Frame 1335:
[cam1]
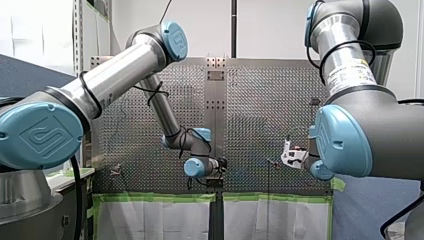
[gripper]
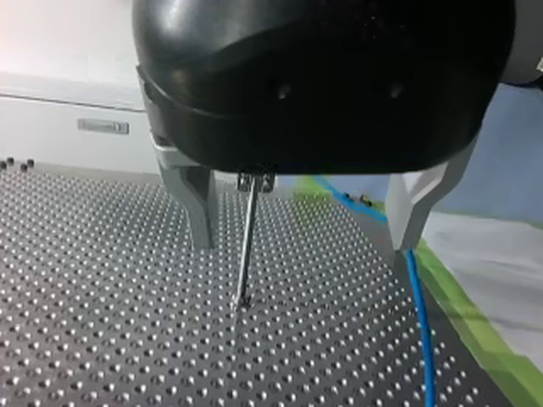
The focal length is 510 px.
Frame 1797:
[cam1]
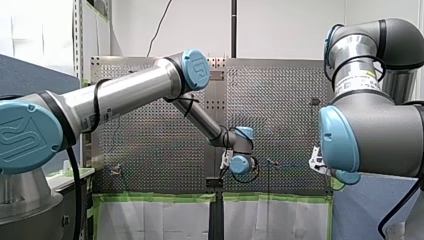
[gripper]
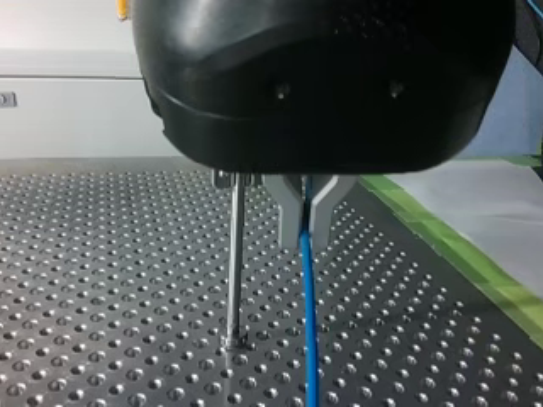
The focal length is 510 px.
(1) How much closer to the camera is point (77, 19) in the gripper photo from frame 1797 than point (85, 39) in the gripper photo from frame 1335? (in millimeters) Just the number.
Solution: 200
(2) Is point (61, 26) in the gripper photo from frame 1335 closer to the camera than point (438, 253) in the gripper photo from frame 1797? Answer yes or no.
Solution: No
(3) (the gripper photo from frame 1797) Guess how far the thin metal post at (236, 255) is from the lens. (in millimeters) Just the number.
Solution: 292
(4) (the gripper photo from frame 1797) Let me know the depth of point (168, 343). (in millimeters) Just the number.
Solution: 310
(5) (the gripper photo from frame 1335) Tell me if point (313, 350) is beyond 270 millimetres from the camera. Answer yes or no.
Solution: Yes
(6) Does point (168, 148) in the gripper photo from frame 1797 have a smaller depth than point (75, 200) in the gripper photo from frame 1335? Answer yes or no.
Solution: No
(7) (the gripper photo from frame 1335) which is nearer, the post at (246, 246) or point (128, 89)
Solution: post at (246, 246)
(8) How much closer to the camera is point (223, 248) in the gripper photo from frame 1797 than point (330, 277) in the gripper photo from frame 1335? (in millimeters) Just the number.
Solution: 105
